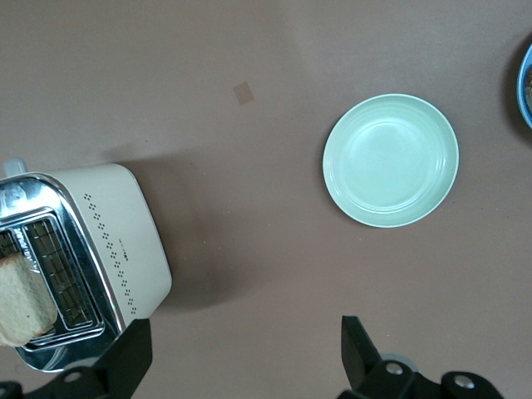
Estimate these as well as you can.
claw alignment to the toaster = 8.2 in left, then 0.9 in up
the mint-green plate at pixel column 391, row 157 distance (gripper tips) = 16.1 in
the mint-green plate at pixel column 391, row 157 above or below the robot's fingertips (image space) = above
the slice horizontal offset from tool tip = 10.9 in left
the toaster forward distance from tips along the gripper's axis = 8.2 in
